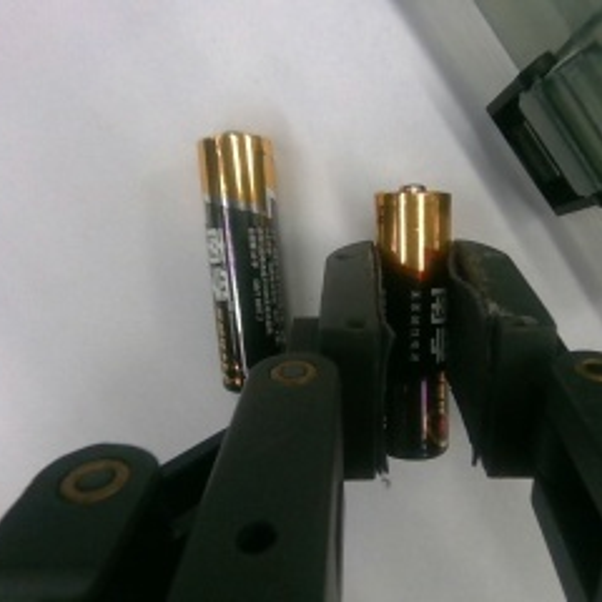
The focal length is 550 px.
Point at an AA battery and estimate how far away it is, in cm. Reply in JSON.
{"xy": [234, 154], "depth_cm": 10.0}
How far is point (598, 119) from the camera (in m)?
0.083
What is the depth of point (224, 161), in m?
0.100
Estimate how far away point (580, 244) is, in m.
0.116
